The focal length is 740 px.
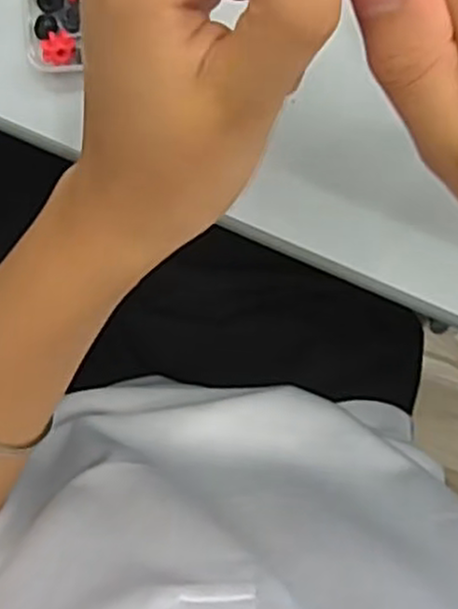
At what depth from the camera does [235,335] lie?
46.0cm

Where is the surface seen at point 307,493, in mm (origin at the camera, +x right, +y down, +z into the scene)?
(34, 84, 366)

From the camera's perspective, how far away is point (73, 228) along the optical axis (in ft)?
0.752

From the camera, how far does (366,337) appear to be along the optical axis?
0.486 m

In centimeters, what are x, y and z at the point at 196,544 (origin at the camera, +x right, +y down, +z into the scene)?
(-1.4, 9.1, 30.7)

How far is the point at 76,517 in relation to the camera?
32.0 cm

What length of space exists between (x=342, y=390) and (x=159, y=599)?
0.738ft

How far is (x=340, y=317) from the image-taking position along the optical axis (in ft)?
1.481

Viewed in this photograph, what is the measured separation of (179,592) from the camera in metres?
0.277

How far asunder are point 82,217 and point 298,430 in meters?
0.217

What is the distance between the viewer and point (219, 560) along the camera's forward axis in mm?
297

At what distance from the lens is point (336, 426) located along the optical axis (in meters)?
0.415

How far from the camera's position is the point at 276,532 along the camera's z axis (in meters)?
0.324

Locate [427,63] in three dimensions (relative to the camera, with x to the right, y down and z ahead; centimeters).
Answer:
(4.6, -5.6, 16.9)

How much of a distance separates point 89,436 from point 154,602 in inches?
5.16
